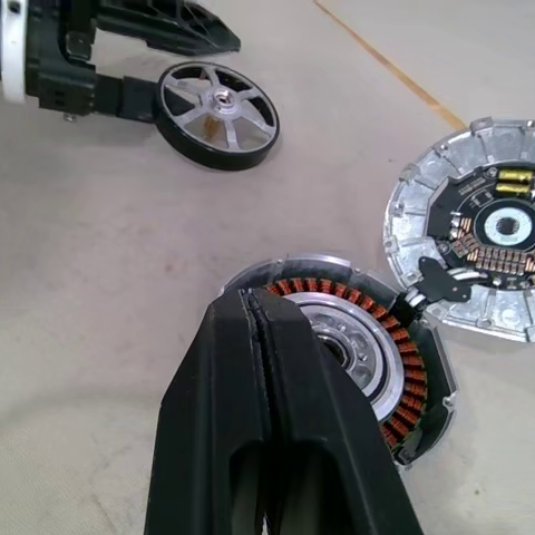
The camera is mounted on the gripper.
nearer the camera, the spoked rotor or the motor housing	The motor housing
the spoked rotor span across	8.2 cm
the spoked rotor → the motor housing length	18.0 cm
